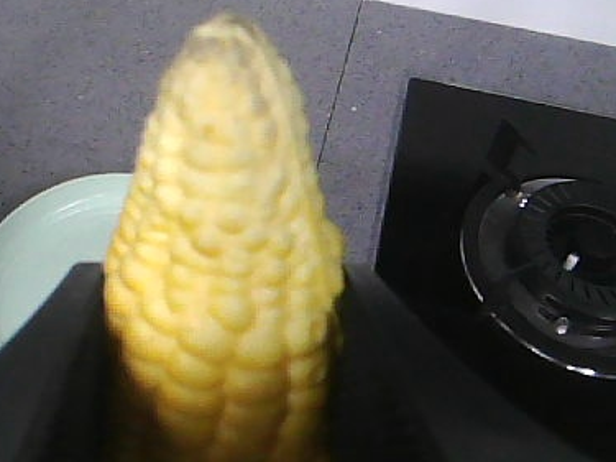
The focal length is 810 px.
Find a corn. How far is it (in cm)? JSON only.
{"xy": [222, 265], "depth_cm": 9.6}
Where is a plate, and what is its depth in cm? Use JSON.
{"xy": [63, 227], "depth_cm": 62.2}
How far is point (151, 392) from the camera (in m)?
0.099
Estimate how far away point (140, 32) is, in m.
0.787
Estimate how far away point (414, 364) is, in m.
0.086
